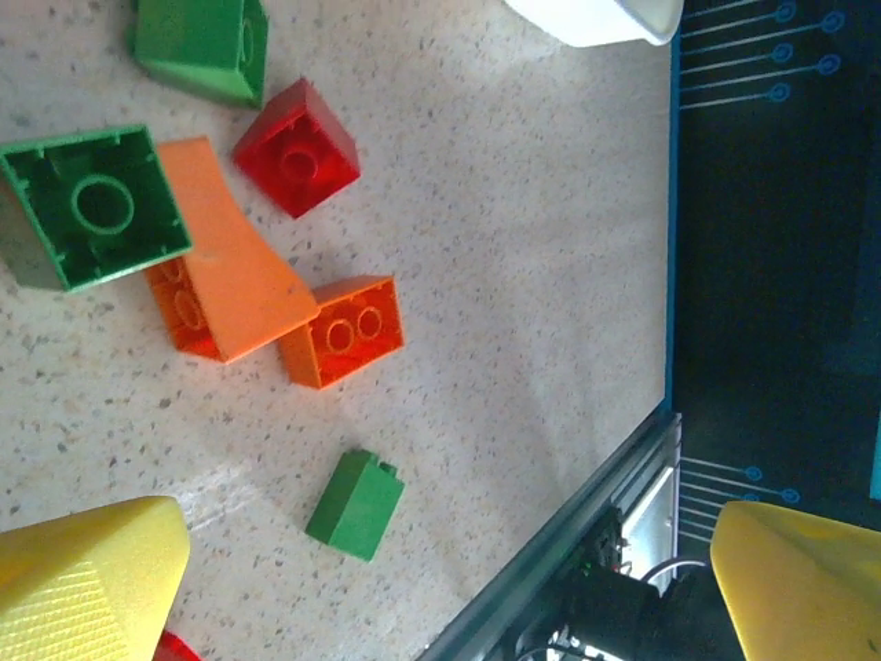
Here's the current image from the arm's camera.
(1) Where would the green curved brick at <203, 47> land, bottom or top, once the image is given a quarter-turn clockwise?
a) top b) bottom
Solution: a)
(2) Swinging the camera left or right would put the red lego at <298, 152> farther from the centre of view. Which is it?
a) left b) right
Solution: b)
(3) For someone facing the lens head-on, which arm, left or right, could reach the red lego at <298, 152> without crossing their body?
a) right b) left
Solution: a)
